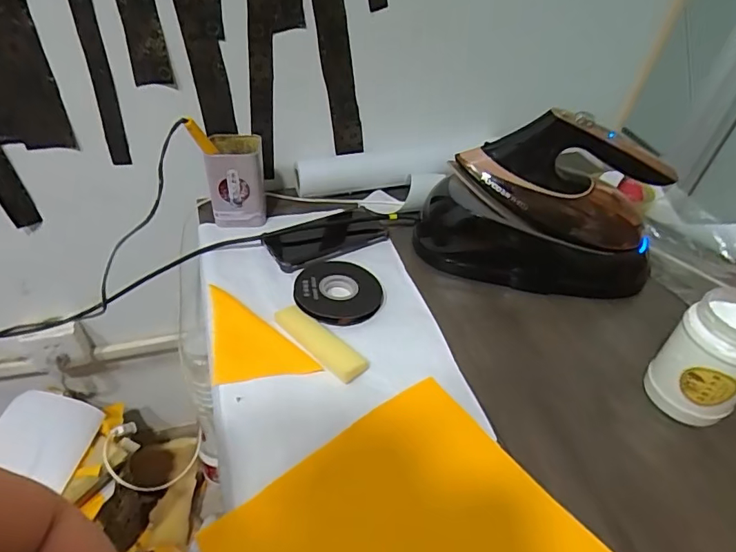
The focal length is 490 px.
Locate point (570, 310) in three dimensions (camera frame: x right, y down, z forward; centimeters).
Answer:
(25.0, 4.3, 61.9)

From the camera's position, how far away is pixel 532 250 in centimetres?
62.0

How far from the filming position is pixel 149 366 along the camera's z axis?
0.985 metres

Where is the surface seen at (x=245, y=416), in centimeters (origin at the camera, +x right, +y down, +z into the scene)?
(-12.0, 13.8, 48.2)

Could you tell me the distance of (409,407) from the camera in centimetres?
48.7

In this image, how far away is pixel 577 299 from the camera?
0.632 metres

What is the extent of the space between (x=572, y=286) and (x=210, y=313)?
44.6 centimetres

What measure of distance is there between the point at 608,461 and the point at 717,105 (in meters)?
0.540

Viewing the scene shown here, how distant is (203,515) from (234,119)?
32.81 inches

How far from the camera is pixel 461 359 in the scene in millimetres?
566

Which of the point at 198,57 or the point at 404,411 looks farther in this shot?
the point at 198,57

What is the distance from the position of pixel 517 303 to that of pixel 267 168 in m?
0.457

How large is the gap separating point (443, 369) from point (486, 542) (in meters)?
0.175

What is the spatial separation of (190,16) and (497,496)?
648 mm

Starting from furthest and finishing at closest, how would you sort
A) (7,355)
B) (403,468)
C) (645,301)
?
(7,355) > (645,301) > (403,468)

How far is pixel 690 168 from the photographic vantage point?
0.751 meters

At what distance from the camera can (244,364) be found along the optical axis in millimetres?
537

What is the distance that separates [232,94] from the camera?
0.718 meters

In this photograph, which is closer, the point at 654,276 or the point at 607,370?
the point at 607,370

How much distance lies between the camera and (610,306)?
631 millimetres

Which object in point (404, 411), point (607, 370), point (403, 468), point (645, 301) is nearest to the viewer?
point (403, 468)

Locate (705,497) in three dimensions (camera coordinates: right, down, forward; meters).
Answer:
(0.300, 0.197, 0.447)
